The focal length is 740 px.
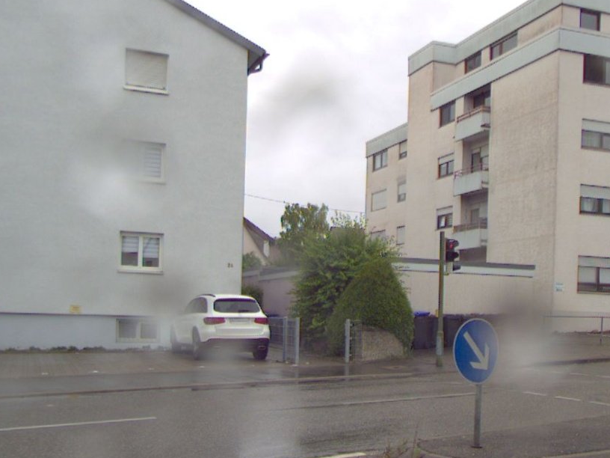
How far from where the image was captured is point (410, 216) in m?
43.8

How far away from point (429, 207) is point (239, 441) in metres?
26.3

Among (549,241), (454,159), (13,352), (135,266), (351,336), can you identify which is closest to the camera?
(351,336)

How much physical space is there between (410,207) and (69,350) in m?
26.6

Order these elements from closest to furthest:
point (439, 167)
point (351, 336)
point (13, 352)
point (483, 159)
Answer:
point (351, 336) → point (13, 352) → point (483, 159) → point (439, 167)

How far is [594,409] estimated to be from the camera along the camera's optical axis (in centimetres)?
899

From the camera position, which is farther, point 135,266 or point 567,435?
point 135,266

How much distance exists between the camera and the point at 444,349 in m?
6.92

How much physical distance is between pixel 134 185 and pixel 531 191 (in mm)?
18904

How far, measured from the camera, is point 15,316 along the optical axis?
20768mm

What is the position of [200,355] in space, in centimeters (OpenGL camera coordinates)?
(-263, -307, -1831)

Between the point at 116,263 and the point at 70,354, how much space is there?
3.97 m

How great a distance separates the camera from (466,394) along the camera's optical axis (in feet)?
22.3

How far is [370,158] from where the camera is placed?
180ft

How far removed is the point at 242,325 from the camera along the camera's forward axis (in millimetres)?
18120

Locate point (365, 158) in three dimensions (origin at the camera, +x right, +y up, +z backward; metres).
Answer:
(4.47, 4.91, -55.14)

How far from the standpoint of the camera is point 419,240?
42720 millimetres

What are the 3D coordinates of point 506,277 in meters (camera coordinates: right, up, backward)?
(6.35, -1.48, -23.22)

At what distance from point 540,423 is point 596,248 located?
26.8 metres

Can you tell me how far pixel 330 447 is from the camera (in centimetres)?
1946

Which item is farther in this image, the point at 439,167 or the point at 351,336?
the point at 439,167

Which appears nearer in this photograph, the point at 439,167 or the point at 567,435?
the point at 567,435

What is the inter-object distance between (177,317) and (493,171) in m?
21.1
